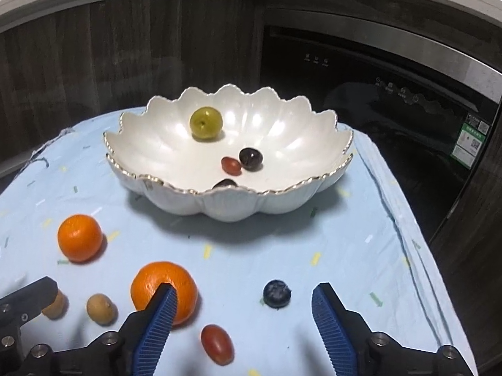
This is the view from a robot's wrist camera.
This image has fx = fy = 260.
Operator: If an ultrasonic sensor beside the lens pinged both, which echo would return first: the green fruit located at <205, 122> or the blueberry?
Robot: the blueberry
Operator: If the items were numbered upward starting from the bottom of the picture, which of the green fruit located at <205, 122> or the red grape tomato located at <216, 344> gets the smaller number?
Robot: the red grape tomato
